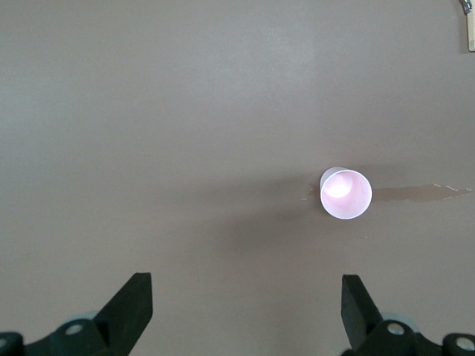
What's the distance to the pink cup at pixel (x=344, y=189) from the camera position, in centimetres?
54.6 cm
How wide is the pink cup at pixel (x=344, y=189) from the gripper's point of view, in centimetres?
8.1 cm
